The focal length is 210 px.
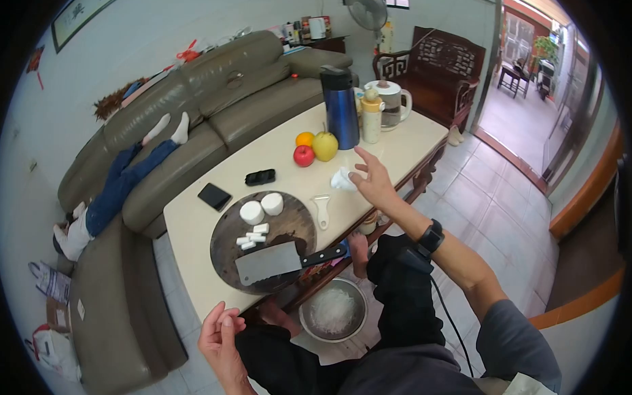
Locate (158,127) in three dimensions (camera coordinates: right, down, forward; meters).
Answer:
(-1.285, -0.594, 1.280)

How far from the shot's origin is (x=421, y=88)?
1.296m

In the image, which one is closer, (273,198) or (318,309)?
(273,198)

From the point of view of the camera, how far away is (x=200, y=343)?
0.727 ft

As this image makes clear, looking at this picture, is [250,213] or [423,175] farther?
[423,175]

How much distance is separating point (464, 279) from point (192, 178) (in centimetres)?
127.3

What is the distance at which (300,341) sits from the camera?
78.7 cm

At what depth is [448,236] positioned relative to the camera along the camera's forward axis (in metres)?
0.307

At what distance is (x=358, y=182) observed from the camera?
1.248 ft

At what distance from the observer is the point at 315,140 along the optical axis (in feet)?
2.302

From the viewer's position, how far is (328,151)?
0.710m

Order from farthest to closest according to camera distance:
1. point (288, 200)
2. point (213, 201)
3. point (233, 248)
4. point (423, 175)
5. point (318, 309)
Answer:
point (423, 175), point (318, 309), point (213, 201), point (288, 200), point (233, 248)

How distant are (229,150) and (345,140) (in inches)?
29.45

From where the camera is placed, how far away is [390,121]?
0.779 metres

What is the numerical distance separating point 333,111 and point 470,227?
1006 mm

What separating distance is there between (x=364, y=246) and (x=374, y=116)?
525 millimetres

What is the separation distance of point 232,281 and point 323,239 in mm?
271

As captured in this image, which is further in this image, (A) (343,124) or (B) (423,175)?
(B) (423,175)

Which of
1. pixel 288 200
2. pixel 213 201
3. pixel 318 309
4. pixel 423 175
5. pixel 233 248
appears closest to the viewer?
pixel 233 248

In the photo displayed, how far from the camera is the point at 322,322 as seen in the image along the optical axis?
2.630 ft

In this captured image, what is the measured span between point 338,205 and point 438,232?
33.8cm

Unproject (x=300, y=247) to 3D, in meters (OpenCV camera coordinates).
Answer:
(-0.040, 0.125, 0.514)

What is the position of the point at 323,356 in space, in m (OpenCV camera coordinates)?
(0.035, 0.703, 0.730)
